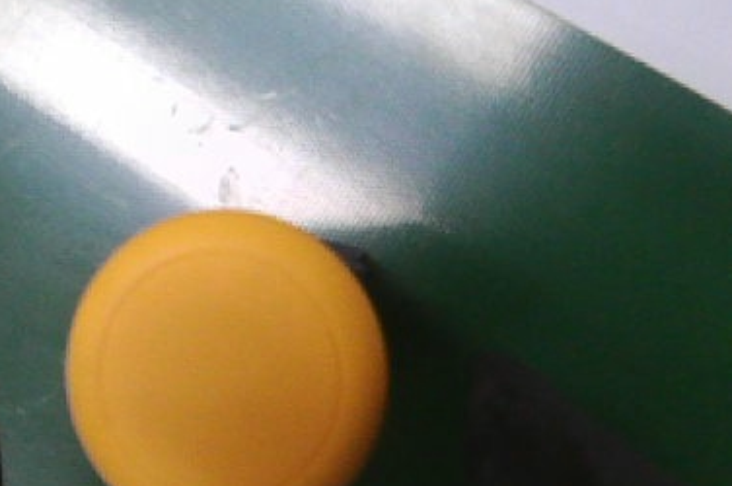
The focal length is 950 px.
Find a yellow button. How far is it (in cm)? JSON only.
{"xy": [226, 376], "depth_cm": 10.8}
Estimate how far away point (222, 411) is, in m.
0.11
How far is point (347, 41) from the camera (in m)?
0.18
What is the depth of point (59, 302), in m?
0.19
